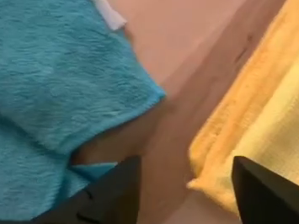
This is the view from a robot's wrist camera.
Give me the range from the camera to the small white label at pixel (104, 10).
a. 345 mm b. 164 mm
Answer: b
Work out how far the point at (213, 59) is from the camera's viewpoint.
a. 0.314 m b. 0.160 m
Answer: b
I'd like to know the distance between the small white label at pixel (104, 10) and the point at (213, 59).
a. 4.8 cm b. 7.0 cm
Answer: b
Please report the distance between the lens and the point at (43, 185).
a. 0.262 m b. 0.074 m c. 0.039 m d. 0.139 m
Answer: d
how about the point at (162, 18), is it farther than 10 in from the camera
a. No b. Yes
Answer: a
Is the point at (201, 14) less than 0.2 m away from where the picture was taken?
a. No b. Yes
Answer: b
